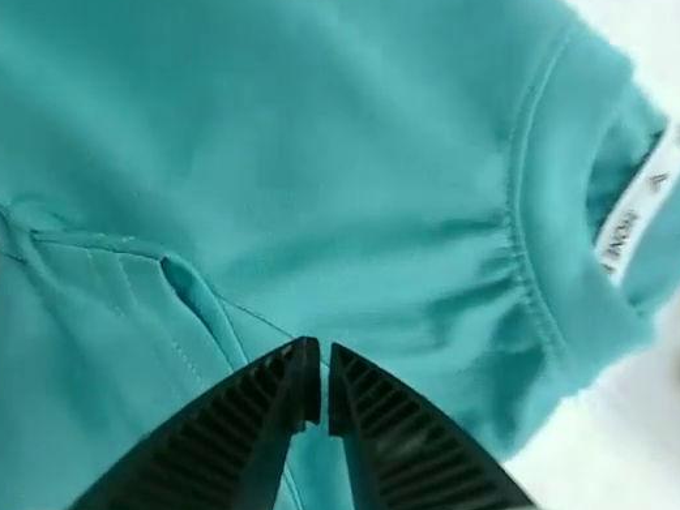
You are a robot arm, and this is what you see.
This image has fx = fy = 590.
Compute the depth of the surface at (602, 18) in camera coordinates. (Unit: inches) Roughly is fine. 7 inches.
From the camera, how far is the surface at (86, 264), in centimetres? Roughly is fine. 16 centimetres.
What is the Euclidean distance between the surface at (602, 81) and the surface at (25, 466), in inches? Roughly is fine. I'd say 7 inches.
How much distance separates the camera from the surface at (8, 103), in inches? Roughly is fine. The surface at (8, 103) sits about 6 inches away.
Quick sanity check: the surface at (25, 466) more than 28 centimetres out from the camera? no
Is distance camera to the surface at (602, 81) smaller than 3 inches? no
